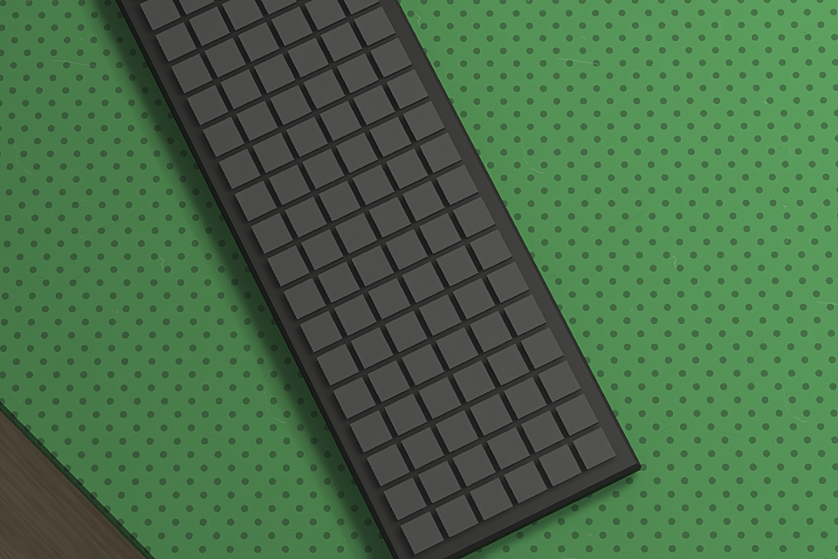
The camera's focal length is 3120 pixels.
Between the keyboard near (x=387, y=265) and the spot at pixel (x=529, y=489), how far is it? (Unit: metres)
about 0.13 meters

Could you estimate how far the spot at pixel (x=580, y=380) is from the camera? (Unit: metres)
about 1.56 meters

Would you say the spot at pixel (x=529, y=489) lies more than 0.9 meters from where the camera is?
yes

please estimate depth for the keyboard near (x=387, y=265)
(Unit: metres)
about 1.57 meters

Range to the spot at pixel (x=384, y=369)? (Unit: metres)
about 1.56 meters

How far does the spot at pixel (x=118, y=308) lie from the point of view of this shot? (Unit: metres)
about 1.58 meters

